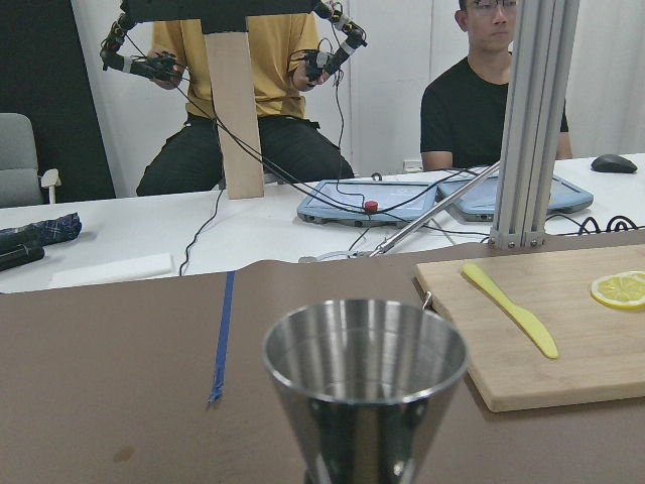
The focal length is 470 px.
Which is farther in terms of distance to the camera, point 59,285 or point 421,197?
point 421,197

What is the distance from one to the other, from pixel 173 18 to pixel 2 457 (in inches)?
37.09

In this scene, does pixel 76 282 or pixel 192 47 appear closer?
pixel 76 282

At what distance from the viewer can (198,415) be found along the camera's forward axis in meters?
0.402

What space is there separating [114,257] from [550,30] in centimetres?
83.2

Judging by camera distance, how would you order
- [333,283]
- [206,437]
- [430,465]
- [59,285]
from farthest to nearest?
[59,285] > [333,283] > [206,437] > [430,465]

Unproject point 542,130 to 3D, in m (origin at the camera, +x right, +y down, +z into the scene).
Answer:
(0.271, -0.141, 0.577)

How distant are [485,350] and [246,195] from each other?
2.921ft

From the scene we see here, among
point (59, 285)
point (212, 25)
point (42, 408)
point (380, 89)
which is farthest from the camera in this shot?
point (380, 89)

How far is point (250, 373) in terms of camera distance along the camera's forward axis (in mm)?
448

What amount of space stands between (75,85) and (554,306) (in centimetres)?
223.4

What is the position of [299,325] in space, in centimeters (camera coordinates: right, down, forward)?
(-0.6, 2.2, 12.7)

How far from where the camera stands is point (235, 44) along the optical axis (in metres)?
1.074

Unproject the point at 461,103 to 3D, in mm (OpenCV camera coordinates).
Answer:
(432, -443, 1468)

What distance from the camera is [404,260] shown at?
635mm

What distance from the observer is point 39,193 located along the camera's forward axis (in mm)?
2074

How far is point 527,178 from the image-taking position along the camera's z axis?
0.602m

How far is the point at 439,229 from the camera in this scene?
98.0 centimetres

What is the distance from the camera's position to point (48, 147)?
215.8cm

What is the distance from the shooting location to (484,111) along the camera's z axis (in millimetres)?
1471

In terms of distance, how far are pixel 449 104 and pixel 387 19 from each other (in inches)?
42.37

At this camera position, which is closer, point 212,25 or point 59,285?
point 59,285

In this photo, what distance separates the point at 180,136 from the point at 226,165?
0.400 m
